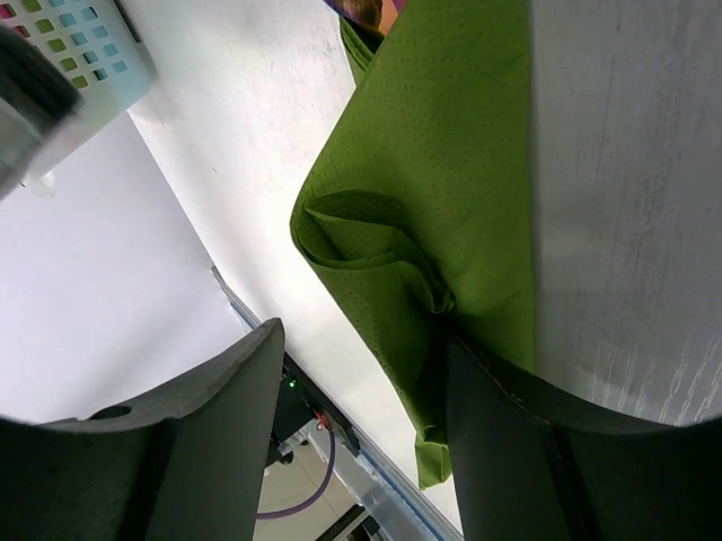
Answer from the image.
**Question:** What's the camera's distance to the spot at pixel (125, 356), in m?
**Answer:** 0.718 meters

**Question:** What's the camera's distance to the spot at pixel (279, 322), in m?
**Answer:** 0.146 meters

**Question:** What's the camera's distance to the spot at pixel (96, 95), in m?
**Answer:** 0.283 meters

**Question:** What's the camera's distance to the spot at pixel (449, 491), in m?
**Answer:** 0.304 meters

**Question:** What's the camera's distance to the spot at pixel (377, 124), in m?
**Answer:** 0.100 meters

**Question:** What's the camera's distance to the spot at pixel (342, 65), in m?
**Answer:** 0.144 meters

